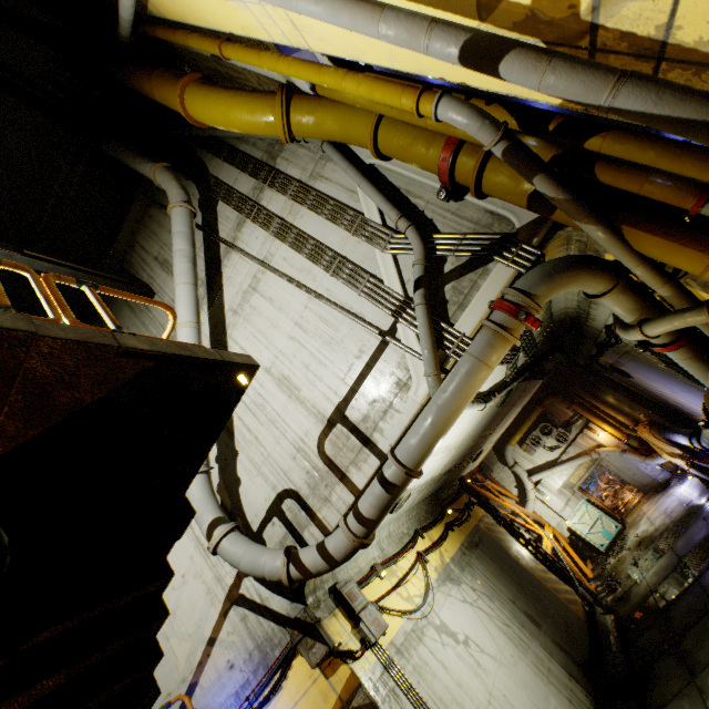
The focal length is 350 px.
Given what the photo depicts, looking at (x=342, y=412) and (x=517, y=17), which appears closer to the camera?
(x=517, y=17)

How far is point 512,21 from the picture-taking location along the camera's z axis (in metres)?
2.89

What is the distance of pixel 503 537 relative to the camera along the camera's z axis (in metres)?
14.8

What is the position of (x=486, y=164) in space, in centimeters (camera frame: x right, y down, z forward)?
(192, -276, 515)

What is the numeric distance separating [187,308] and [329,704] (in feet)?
25.8

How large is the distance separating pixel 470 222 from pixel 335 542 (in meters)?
5.89

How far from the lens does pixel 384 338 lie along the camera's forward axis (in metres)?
6.47

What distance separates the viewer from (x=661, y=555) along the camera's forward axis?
43.2 feet

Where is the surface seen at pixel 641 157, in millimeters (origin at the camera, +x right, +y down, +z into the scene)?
(2807, -1920, 3461)

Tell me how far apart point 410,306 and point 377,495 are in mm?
3241

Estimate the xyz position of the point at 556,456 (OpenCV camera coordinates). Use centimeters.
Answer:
(1161, 589, 2036)

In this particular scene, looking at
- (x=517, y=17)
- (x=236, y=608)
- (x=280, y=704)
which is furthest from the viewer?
(x=236, y=608)

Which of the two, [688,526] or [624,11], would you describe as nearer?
[624,11]

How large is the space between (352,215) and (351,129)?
4.88 feet

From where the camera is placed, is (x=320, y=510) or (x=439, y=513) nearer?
(x=320, y=510)

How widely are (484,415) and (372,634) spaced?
706 cm

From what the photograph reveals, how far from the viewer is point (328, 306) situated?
7363 mm

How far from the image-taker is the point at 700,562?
11.0 m

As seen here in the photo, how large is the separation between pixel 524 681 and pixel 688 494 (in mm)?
11855

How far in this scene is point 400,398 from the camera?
6.31 m

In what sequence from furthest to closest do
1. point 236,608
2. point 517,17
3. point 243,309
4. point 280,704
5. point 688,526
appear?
point 688,526, point 243,309, point 236,608, point 280,704, point 517,17

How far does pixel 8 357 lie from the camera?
2250mm

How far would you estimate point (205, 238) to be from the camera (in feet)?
32.0
